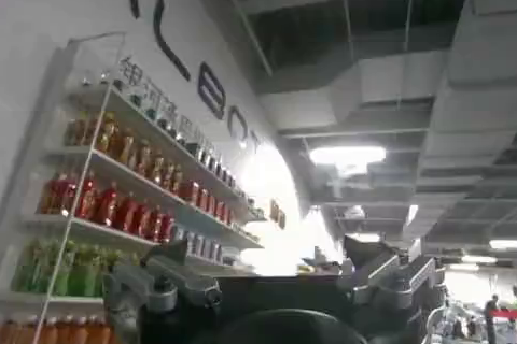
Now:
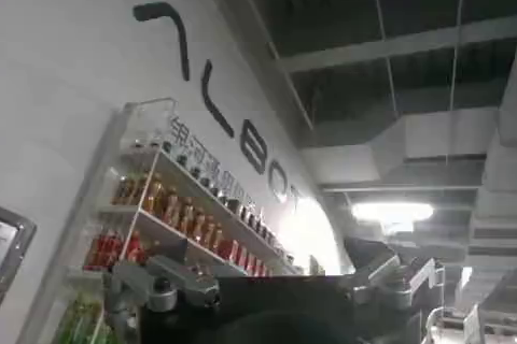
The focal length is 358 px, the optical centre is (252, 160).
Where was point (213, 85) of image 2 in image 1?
[166, 24]
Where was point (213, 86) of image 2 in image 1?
[166, 26]
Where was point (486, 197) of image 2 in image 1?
[433, 138]
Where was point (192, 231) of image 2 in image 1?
[150, 173]
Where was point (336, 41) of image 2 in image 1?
out of view
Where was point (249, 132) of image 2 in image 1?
[206, 76]
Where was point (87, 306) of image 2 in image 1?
[44, 249]
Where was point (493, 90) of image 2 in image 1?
[445, 34]
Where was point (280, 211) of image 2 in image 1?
[240, 156]
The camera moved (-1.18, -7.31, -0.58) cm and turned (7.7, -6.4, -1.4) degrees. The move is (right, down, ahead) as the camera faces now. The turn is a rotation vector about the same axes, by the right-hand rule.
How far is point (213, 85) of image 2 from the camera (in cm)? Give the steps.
In image 1: (166, 24)
Lens distortion: small
Corrected for the turn = (166, 24) rotated by (-7.7, 6.4, 1.4) degrees = (213, 77)
Disparity in y = 77 − 85 = -8 px, too small to triangulate
Depth by eye ≈ 310.3 cm
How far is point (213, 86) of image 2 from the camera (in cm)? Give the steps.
In image 1: (166, 26)
Lens distortion: small
Corrected for the turn = (166, 26) rotated by (-7.7, 6.4, 1.4) degrees = (212, 79)
Disparity in y = 79 − 86 = -7 px, too small to triangulate
Depth by eye ≈ 310.2 cm
